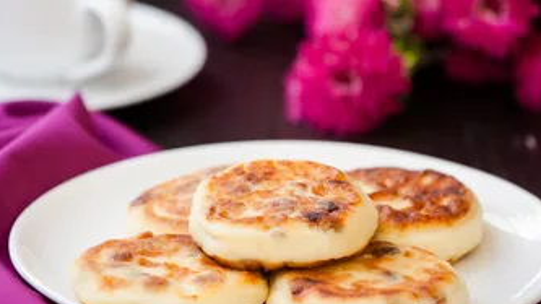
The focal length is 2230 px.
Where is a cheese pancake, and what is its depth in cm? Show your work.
Location: (164, 283)
Opposite edges: (73, 270), (265, 298)
Size in pixels = √((265 − 73)² + (298 − 270)²) = 194 px
True size ≈ 6.4 cm
Depth = focal length × true size ÷ size in pixels = 2230 × 6.4 ÷ 194 = 73.6 cm
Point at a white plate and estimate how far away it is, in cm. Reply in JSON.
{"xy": [108, 195], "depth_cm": 83.6}
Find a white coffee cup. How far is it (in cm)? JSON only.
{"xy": [41, 2], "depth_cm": 98.8}
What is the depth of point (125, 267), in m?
0.746
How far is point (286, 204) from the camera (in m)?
0.754
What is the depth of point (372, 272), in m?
0.741
